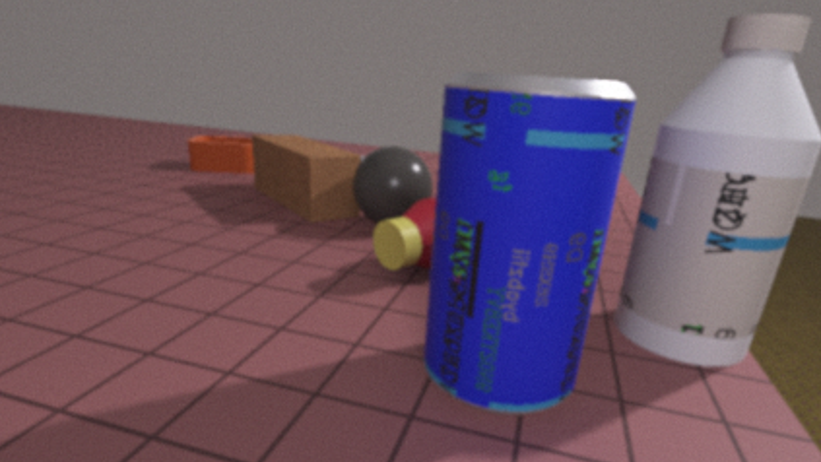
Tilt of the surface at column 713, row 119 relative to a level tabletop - 57°
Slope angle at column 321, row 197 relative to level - 90°
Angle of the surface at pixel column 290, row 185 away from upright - 0°
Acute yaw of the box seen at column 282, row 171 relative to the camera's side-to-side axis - 54°
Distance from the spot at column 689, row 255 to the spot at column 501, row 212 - 4.5 in
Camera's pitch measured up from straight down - 72°
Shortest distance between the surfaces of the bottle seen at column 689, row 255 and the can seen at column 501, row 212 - 2.0 in
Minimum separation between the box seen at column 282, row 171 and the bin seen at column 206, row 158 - 2.9 in
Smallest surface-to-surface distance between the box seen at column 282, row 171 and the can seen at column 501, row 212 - 8.1 in
